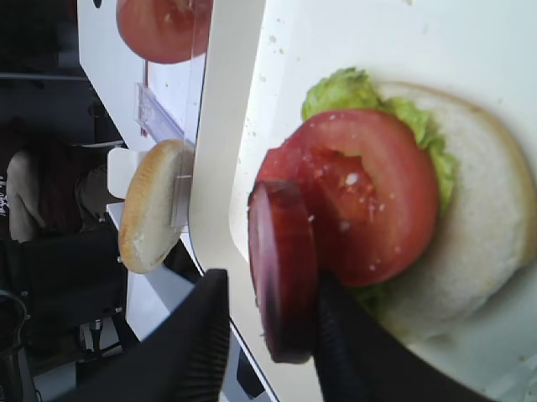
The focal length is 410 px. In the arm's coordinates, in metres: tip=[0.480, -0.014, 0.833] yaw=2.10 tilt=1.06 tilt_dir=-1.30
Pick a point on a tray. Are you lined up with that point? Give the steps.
Tray: pixel (466, 49)
Where the gripper would land, going straight down: (403, 269)
Offset right in the image ≈ 0.020 m
Offset up in the image ≈ 0.072 m
Image right, in the arm's axes = (cos(yaw), sin(yaw)) = (cos(2.10), sin(2.10)) = (-0.505, 0.863)
Image up, in the arm's axes = (-sin(yaw), cos(yaw)) = (-0.863, -0.505)
Move = offset right × image right + offset up × image up = 0.020 × (-0.505, 0.863) + 0.072 × (-0.863, -0.505) = (-0.072, -0.019) m
Target = tip + move = (0.480, -0.014) + (-0.072, -0.019) = (0.408, -0.033) m
Distance to move = √((-0.072)² + (-0.019)²) = 0.074 m
Lined up (within 0.02 m)? 0.074 ≥ 0.02, so no
